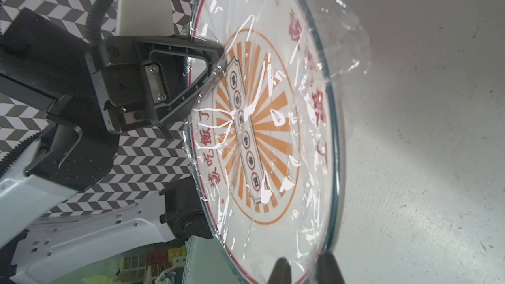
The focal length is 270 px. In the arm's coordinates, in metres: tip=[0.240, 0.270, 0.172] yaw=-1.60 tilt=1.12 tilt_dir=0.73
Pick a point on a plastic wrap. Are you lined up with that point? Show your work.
Plastic wrap: at (264, 130)
Going straight down, the gripper lands at: (477, 229)
Error right in the image ≈ -0.045 m
Error up in the image ≈ 0.055 m
Image right, in the arm's axes = (cos(yaw), sin(yaw)) = (cos(-1.60), sin(-1.60)) = (-0.029, -1.000)
Image up, in the arm's axes = (-sin(yaw), cos(yaw)) = (1.000, -0.029)
Move = error right × image right + error up × image up = -0.045 × (-0.029, -1.000) + 0.055 × (1.000, -0.029) = (0.056, 0.043) m
Goal = tip + move = (0.240, 0.270) + (0.056, 0.043) = (0.296, 0.313) m
Distance to move = √(0.056² + 0.043²) = 0.071 m
Lined up (within 0.02 m)? 0.071 ≥ 0.02, so no
